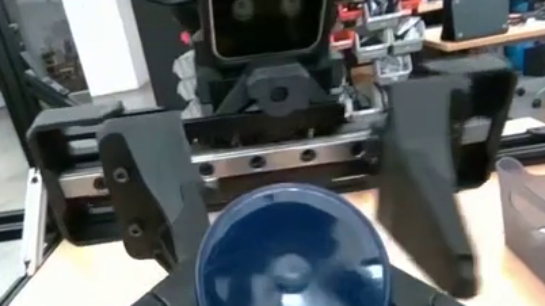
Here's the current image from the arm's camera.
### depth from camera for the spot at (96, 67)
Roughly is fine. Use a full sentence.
The camera is separated from the spot at (96, 67) by 446 centimeters.

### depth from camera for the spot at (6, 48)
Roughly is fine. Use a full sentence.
The camera is separated from the spot at (6, 48) by 53 centimeters.

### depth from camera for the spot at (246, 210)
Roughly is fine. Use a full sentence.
The camera is separated from the spot at (246, 210) by 7 centimeters.

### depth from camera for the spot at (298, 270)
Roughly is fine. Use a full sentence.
The camera is separated from the spot at (298, 270) by 7 centimeters.

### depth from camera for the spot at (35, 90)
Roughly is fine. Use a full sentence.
The camera is separated from the spot at (35, 90) by 54 centimeters.

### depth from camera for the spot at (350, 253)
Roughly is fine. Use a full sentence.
The camera is separated from the spot at (350, 253) by 7 centimeters.

